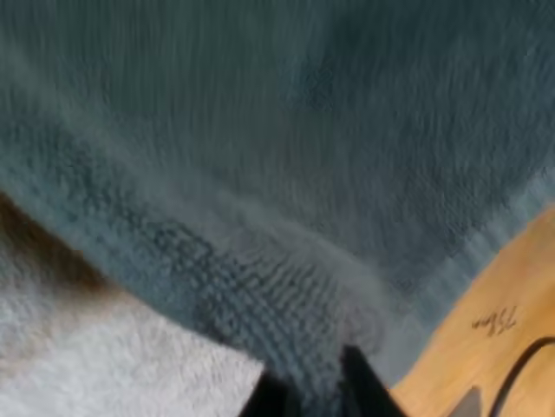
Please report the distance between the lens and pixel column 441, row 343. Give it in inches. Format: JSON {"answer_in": 12.6}
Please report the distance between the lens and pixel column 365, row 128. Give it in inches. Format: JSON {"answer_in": 5.5}
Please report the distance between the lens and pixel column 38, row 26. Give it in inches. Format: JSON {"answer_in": 3.7}
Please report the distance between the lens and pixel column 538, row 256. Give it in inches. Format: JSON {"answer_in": 15.5}
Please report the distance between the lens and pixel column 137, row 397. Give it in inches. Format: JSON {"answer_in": 7.3}
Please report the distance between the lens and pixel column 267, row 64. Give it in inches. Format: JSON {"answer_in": 4.9}
